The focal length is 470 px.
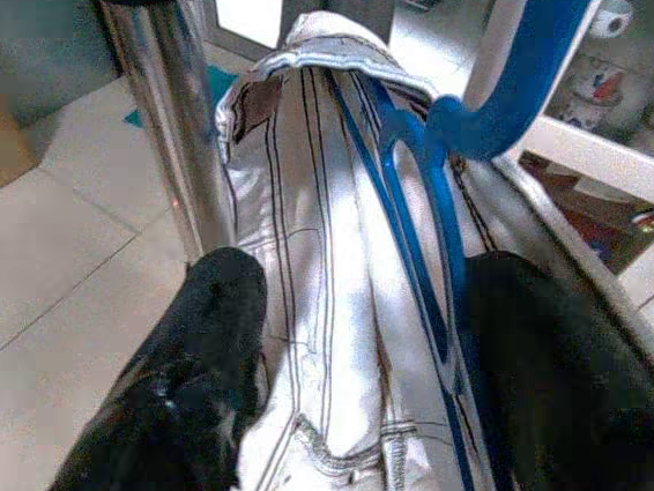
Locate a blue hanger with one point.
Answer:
[424, 195]

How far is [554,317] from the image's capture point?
7.1 centimetres

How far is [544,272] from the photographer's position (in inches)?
3.30

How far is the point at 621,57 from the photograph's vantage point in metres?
0.576

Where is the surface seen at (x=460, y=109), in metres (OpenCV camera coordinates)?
(0.023, -0.023, 0.079)

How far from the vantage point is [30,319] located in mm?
913

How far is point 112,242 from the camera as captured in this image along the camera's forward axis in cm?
99.4

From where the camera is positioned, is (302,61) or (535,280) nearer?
(535,280)

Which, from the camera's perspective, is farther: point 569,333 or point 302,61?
point 302,61

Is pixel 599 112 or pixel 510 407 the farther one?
pixel 599 112

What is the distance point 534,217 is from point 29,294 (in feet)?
3.473

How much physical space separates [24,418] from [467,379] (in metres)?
0.969

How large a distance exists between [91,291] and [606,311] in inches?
39.68

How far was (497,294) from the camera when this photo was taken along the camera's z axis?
0.268ft

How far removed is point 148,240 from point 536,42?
3.340 ft

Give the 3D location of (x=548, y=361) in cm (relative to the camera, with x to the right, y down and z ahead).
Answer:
(3.2, 1.7, 6.8)

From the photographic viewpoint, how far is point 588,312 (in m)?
0.071

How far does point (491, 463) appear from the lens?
8.0 cm
